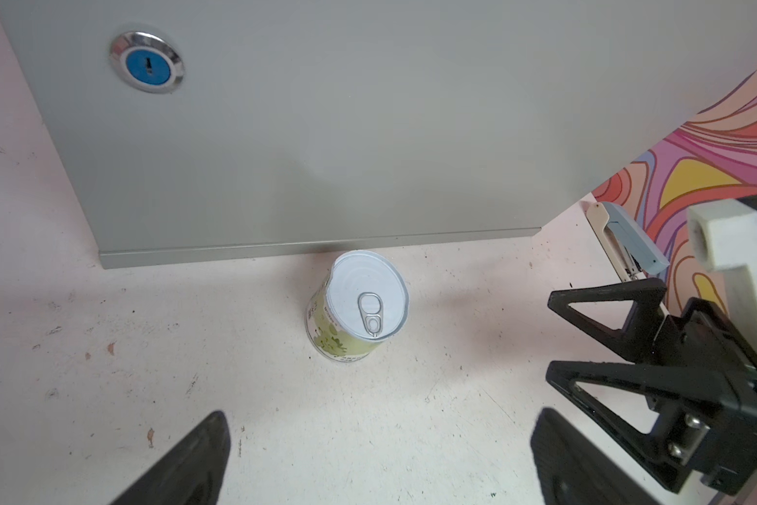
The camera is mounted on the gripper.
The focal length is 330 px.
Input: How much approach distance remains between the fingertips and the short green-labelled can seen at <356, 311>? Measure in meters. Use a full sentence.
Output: The remaining forward travel before the fingers are even with the short green-labelled can seen at <356, 311> is 0.145 m.
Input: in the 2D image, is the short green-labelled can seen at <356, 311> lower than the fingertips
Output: No.
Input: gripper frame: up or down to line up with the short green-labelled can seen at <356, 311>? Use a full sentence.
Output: In the tool frame, the vertical direction toward the short green-labelled can seen at <356, 311> is down.
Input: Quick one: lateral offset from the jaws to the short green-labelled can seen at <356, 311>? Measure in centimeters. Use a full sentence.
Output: Measured left/right from the fingertips, the short green-labelled can seen at <356, 311> sits 1.6 cm to the left.
